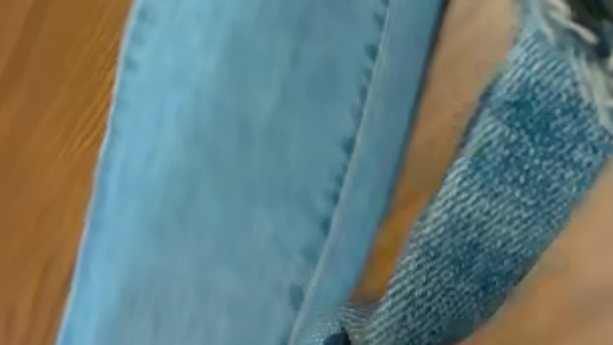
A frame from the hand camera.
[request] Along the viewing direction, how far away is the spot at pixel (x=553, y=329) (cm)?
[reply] 28.0
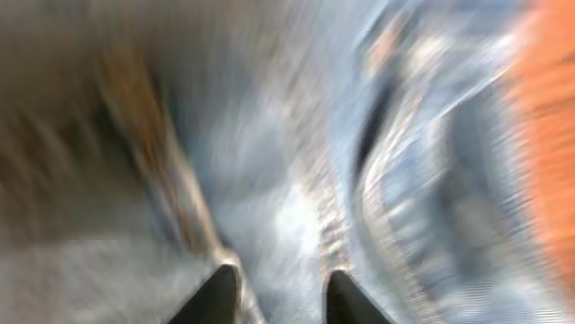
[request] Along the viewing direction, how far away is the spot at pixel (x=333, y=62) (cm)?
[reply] 16.7
